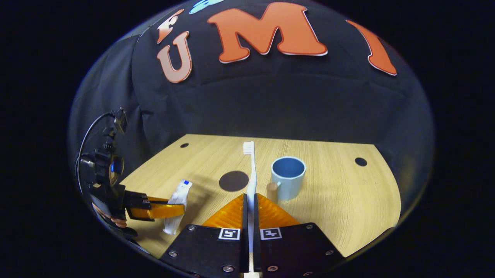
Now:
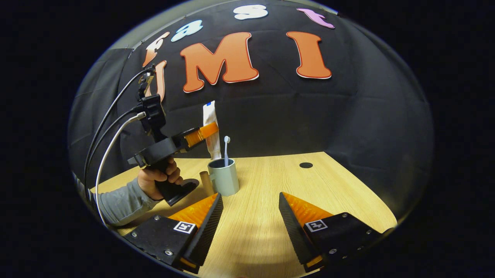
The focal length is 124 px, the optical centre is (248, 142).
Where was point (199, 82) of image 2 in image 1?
[242, 50]
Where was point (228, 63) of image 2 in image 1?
[284, 32]
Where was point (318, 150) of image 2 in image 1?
[369, 142]
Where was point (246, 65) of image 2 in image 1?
[310, 38]
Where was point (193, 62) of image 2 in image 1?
[230, 28]
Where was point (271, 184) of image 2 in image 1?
[331, 186]
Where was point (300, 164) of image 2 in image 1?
[355, 160]
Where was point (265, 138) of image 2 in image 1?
[324, 124]
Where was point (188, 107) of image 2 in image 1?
[227, 80]
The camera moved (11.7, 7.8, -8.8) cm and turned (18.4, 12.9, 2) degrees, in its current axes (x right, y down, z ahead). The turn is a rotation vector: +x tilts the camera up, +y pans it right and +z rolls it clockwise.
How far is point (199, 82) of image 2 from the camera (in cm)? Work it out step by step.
In image 1: (242, 50)
Lens distortion: too large to triangulate
Estimated depth ≈ 48.1 cm
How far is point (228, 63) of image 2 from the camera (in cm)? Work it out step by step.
In image 1: (284, 32)
Lens distortion: too large to triangulate
Estimated depth ≈ 42.4 cm
